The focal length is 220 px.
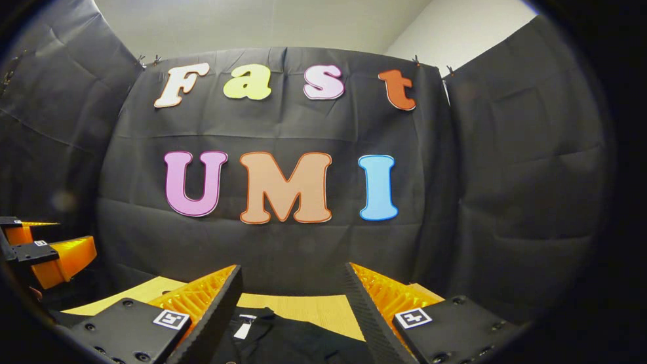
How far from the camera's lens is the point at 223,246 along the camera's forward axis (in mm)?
728

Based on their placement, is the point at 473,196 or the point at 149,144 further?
the point at 473,196

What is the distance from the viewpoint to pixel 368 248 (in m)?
0.82

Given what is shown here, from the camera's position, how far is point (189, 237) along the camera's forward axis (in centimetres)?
70.1

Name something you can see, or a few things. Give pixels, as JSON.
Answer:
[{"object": "black shirt", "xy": [274, 357]}]

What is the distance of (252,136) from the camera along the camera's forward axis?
82.8 cm

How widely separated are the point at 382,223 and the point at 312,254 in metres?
0.32

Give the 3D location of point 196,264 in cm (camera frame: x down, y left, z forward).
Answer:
(37.6, 49.0, 69.0)

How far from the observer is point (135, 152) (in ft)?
2.21

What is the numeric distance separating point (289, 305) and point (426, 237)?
0.67 metres

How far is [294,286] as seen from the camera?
74.9cm

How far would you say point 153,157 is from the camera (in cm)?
70.5

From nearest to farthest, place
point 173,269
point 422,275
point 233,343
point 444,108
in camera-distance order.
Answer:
point 233,343
point 173,269
point 422,275
point 444,108

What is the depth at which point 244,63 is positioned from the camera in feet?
2.94

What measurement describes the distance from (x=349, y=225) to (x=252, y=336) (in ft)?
1.88

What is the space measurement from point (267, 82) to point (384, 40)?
2.02 metres

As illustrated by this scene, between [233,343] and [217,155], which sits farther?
[217,155]

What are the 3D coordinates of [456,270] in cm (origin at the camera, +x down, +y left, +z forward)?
(51.2, -73.6, 89.6)
